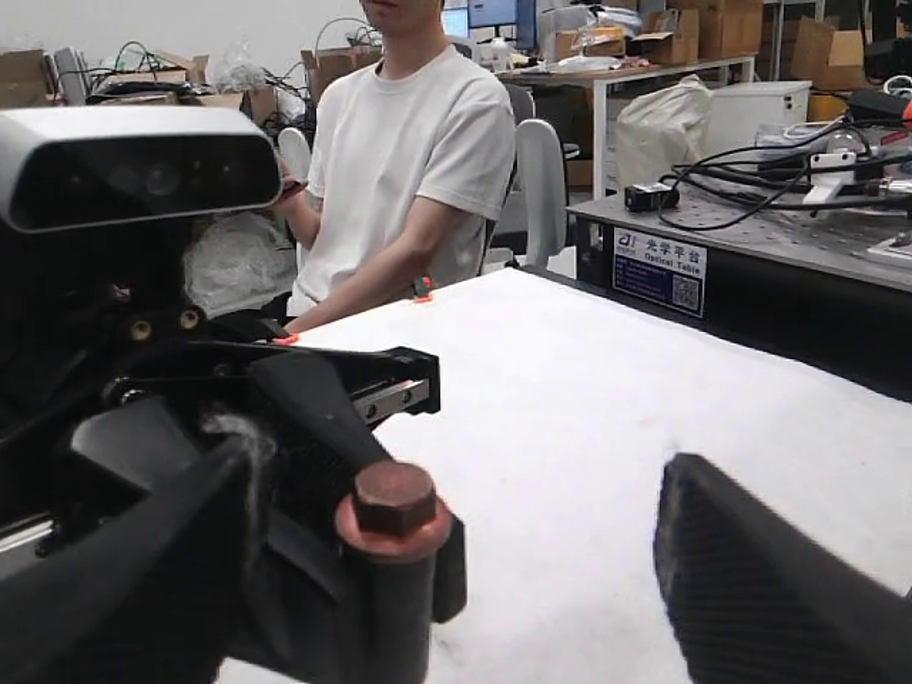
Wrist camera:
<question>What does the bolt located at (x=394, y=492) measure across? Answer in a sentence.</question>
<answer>The width across the bolt located at (x=394, y=492) works out to 0.6 inches.</answer>
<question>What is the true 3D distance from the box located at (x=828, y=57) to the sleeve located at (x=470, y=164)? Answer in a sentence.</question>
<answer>In the real scene, the box located at (x=828, y=57) and the sleeve located at (x=470, y=164) are separated by 121.5 inches, point to point.</answer>
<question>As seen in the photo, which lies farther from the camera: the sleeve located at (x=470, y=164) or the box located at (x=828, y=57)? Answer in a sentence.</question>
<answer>Checking the sleeve located at (x=470, y=164) against the box located at (x=828, y=57), the farther from the camera turns out to be the box.</answer>
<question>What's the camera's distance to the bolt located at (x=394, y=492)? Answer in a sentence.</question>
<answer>The bolt located at (x=394, y=492) has a depth from the camera of 4.8 inches.</answer>
